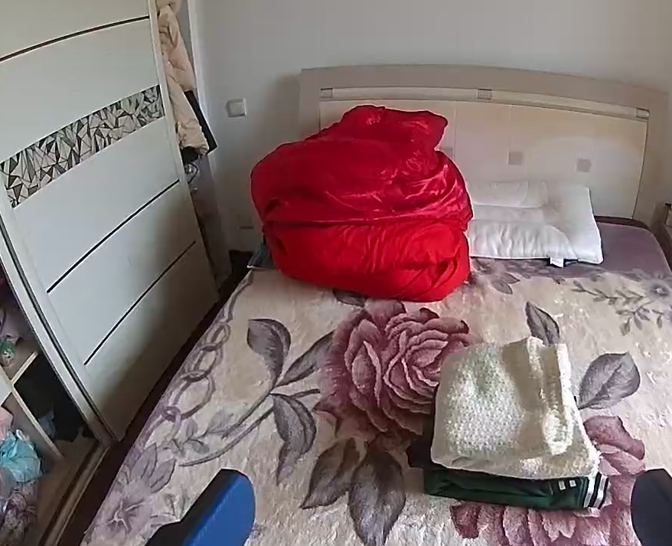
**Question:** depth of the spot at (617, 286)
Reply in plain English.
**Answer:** Somewhere near 1.27 meters.

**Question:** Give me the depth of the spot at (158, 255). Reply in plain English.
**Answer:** 1.78 meters from the camera.

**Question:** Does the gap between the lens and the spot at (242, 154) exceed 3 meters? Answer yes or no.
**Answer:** No

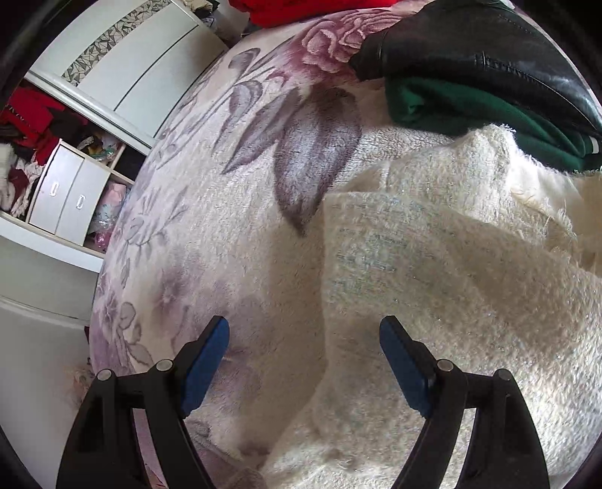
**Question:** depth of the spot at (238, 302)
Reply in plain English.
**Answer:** Somewhere near 0.23 meters.

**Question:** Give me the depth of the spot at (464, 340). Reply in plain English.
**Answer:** 0.10 meters from the camera.

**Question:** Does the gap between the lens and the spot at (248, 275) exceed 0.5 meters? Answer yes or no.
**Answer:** No

